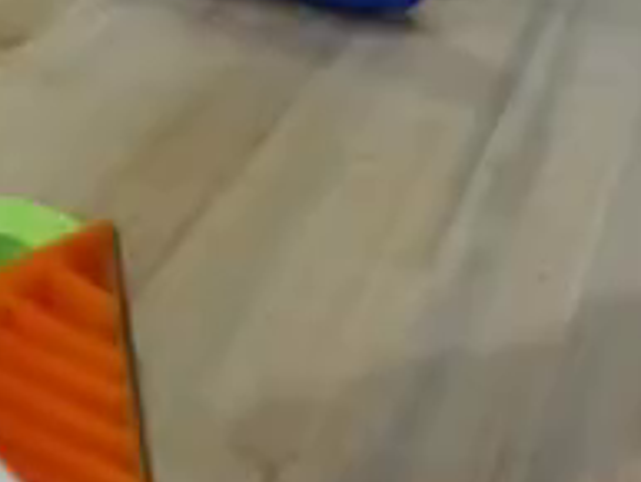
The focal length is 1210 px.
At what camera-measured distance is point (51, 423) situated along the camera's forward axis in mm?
154

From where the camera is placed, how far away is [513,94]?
2.011 feet

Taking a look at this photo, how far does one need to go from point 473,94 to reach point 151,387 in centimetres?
26.8

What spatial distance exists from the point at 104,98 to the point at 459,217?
17.0 centimetres

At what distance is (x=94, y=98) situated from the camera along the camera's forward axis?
1.807ft

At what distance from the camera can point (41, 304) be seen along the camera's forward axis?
169 millimetres

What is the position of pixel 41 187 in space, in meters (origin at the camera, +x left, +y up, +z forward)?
(0.115, 0.022, 0.488)

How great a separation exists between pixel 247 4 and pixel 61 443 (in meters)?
0.526

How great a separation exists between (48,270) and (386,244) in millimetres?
329

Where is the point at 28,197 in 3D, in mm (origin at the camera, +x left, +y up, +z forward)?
(119, 18, 480)

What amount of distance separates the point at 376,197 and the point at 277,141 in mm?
56

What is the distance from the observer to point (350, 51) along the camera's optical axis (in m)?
0.628

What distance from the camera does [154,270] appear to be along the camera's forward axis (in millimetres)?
456

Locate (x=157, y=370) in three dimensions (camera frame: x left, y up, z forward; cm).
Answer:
(5.6, -4.5, 41.2)

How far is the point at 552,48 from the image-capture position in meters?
0.661

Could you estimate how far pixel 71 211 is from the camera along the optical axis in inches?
18.82

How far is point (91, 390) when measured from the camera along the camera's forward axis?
0.157m
